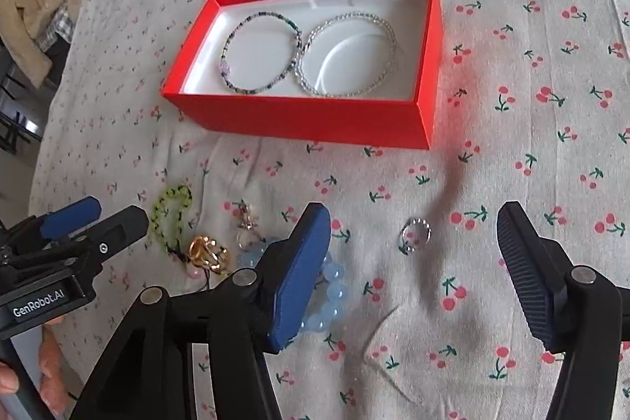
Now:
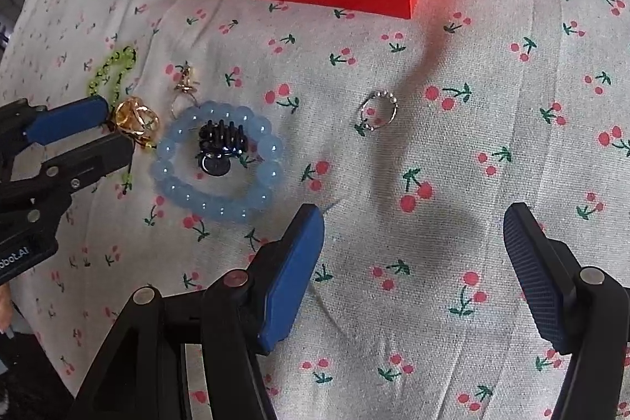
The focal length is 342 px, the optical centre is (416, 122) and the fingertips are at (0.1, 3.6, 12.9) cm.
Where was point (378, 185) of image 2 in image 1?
[424, 293]
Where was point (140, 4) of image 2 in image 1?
[183, 142]
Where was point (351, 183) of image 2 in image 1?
[403, 293]
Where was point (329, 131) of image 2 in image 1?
[379, 254]
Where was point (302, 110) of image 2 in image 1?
[354, 239]
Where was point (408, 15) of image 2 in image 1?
[426, 146]
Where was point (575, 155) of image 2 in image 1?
[575, 246]
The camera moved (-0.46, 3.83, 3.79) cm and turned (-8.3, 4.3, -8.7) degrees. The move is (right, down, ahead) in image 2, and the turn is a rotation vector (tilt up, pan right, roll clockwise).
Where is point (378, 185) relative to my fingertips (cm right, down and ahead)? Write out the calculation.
Match in image 1: (424, 293)
Lens distortion: too large to triangulate
Depth by eye ≈ 13.6 cm
Right of the camera = (x - centre x) * depth / focal length = (378 - 416) * 13.6 / 342 = -1.5 cm
Down from the camera = (y - centre y) * depth / focal length = (185 - 122) * 13.6 / 342 = 2.5 cm
Offset = (right, down, depth) - fingertips = (-1.5, 2.5, 13.6) - (0.1, 3.6, 12.9) = (-1.6, -1.1, 0.7) cm
Between the fingers? maybe
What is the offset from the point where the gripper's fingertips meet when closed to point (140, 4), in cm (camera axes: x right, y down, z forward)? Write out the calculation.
Match in image 1: (183, 142)
Lens distortion: too large to triangulate
Depth by eye ≈ 17.2 cm
Right of the camera ≈ -19.6 cm
Down from the camera ≈ -8.4 cm
Offset = (right, down, depth) - fingertips = (-19.6, -8.4, 17.2) - (0.1, 3.6, 12.9) = (-19.7, -12.0, 4.3) cm
Between the fingers? no
